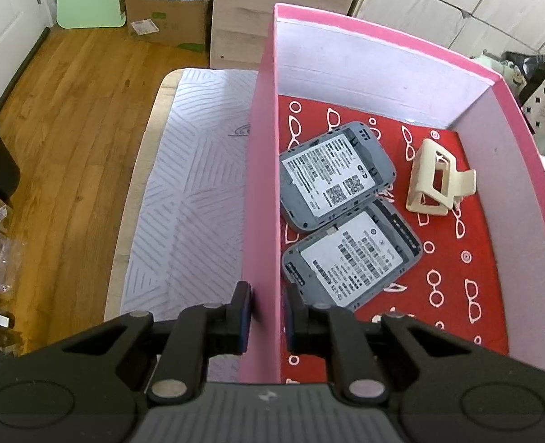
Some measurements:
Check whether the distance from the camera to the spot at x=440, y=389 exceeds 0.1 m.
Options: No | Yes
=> No
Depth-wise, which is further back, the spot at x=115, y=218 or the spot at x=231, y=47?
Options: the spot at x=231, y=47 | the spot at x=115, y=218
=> the spot at x=231, y=47
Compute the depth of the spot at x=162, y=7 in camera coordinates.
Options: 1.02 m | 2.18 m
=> 1.02 m
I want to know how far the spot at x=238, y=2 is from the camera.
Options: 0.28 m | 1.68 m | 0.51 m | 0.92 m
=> 0.92 m
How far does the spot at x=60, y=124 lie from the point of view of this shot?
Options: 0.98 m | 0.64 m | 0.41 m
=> 0.98 m
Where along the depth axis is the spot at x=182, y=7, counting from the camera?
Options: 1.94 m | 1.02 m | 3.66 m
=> 1.02 m
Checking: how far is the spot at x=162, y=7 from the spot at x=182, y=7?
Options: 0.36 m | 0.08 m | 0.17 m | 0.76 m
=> 0.08 m
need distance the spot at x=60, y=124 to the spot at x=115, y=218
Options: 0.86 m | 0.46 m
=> 0.46 m
